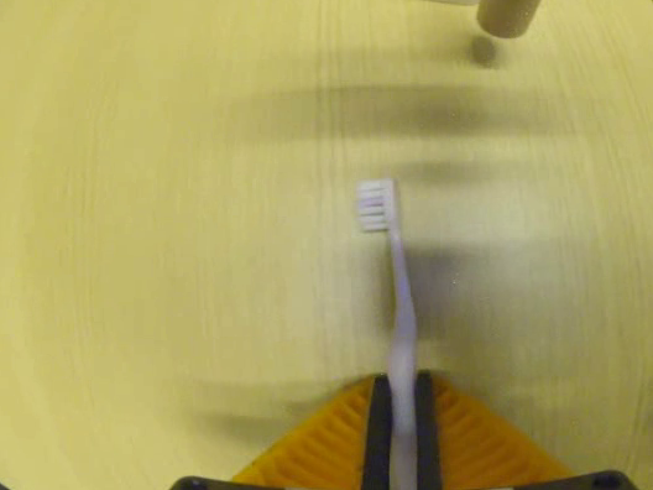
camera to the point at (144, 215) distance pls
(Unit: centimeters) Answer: 17.2 cm
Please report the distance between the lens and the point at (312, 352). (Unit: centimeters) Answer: 15.3 cm
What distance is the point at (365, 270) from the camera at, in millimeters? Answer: 152 mm
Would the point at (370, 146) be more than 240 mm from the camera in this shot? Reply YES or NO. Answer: NO
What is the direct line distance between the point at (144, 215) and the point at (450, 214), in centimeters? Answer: 13.7 cm
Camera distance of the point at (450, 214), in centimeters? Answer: 14.9 cm
